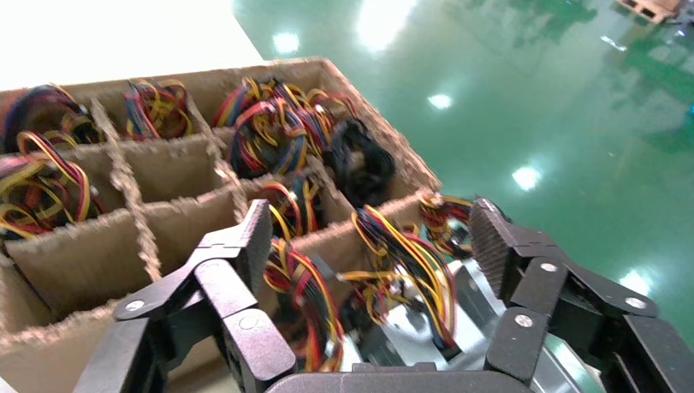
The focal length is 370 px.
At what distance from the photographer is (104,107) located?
38.8 cm

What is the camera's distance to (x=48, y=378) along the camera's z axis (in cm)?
25.1

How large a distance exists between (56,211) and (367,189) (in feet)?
0.994

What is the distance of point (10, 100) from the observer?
0.346 metres

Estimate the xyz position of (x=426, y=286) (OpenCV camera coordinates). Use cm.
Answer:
(6.1, 6.9, 28.8)

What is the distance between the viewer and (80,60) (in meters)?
0.750

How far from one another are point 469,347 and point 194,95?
0.397 metres

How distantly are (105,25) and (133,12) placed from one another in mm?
86

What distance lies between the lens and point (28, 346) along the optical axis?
0.224 meters

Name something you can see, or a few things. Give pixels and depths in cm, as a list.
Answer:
- power supply (408,334): 31.5 cm

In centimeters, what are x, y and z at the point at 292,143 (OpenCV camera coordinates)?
(-5.4, -5.3, 37.0)

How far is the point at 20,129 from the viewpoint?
33.0 centimetres

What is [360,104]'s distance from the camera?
0.467 m

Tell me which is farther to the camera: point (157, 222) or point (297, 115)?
point (297, 115)

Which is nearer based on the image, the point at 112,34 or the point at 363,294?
the point at 363,294

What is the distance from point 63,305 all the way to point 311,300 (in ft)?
0.787

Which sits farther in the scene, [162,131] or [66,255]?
[162,131]

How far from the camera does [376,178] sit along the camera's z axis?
438mm
